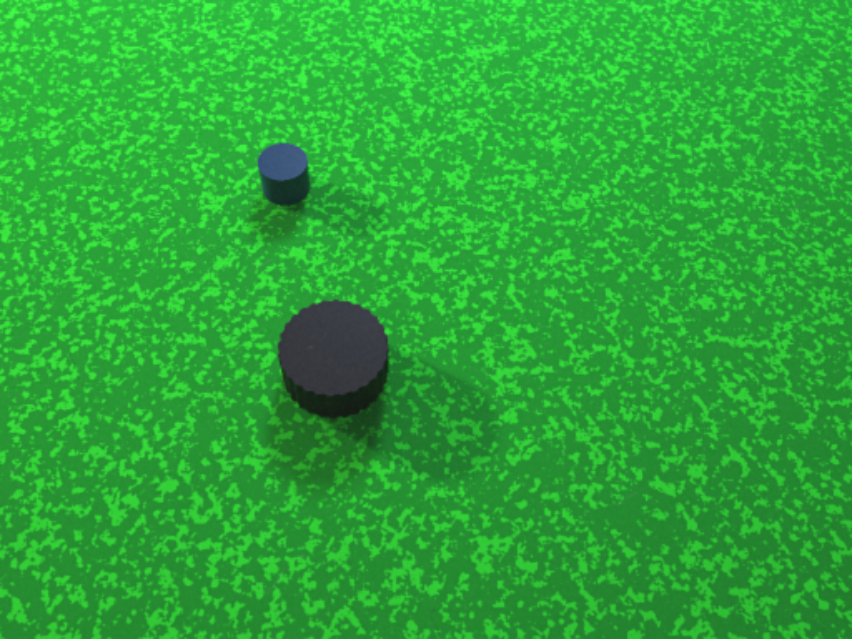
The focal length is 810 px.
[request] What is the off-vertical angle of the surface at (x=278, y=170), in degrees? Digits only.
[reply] 88
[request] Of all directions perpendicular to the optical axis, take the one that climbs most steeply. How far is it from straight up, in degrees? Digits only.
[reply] 58
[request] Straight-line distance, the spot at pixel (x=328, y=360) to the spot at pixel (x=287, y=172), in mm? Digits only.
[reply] 115
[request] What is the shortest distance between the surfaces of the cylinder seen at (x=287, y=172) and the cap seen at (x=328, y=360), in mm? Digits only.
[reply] 79
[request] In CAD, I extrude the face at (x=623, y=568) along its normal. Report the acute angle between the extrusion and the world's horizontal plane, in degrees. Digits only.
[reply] 90
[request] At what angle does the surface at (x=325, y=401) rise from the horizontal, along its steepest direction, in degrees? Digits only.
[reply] 89
